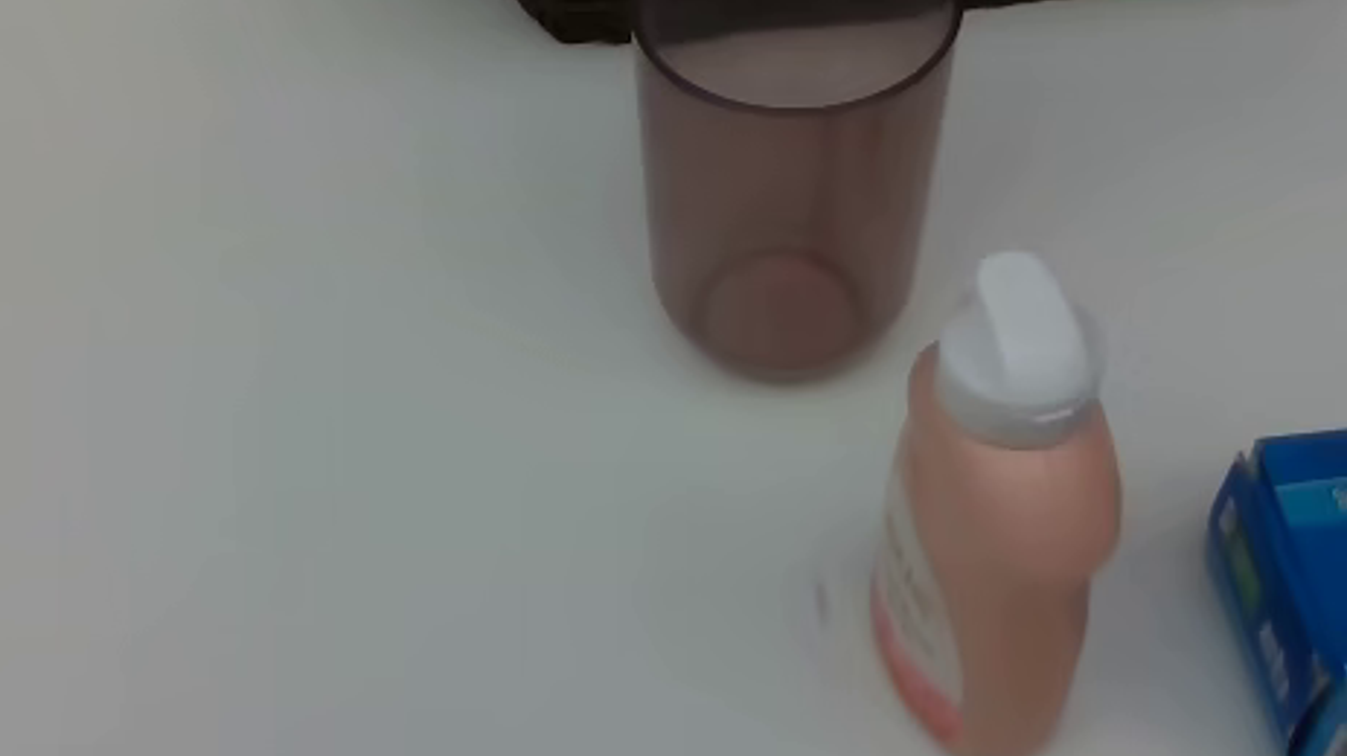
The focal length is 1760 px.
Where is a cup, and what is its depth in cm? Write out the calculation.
Pixel: (798, 126)
Edge pixels: (640, 112), (932, 165)
Span in pixels = sqrt((932 - 640)^2 + (165 - 112)^2) = 297 px
True span: about 6.7 cm
Distance = focal length * true span / span in pixels = 1760 * 6.7 / 297 = 39.7 cm
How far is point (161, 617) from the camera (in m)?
0.41
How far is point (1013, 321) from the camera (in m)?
0.30
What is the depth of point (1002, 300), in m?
0.31
